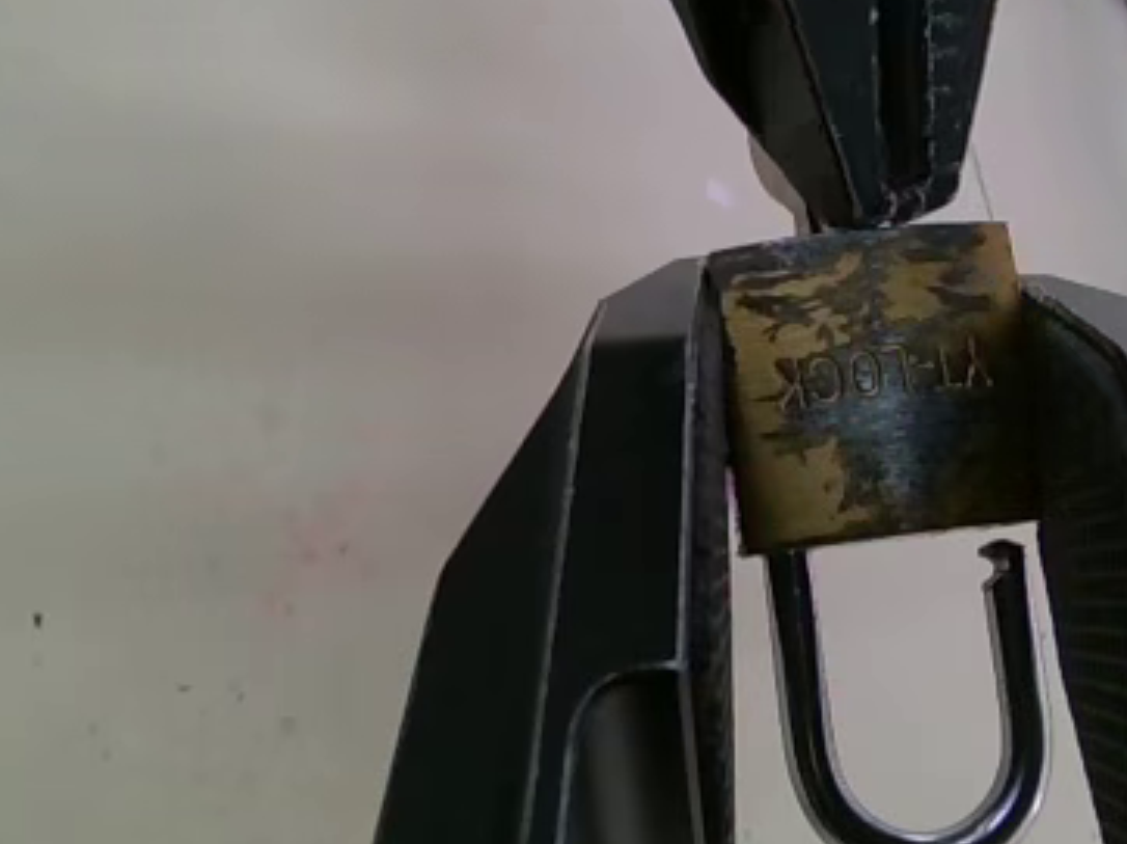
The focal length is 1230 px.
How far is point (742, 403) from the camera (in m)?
0.093
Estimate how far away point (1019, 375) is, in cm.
9.1
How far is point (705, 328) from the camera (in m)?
0.089
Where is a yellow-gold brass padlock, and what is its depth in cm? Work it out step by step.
Pixel: (879, 375)
Opposite edges: (859, 233), (893, 533)
Span in the image = √((893 - 859)² + (533 - 233)²) = 302 px
True span ≈ 2.2 cm
Distance = focal length × true span / span in the image = 1230 × 2.2 / 302 = 9.0 cm
